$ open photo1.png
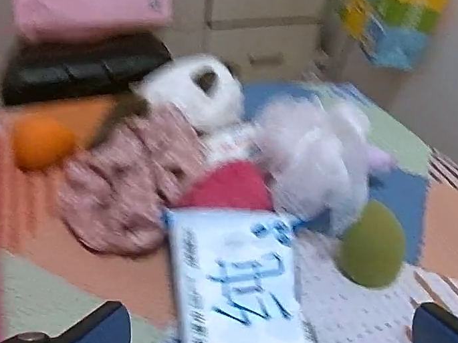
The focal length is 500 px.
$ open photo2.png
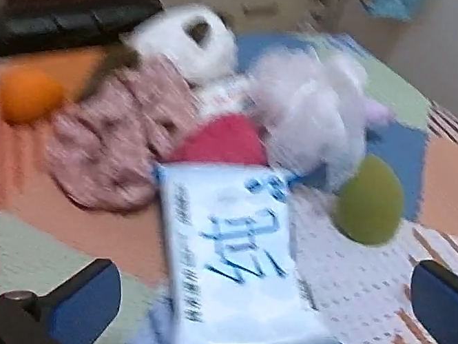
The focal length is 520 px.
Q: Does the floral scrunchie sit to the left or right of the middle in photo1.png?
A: left
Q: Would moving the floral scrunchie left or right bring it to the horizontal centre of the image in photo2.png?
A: right
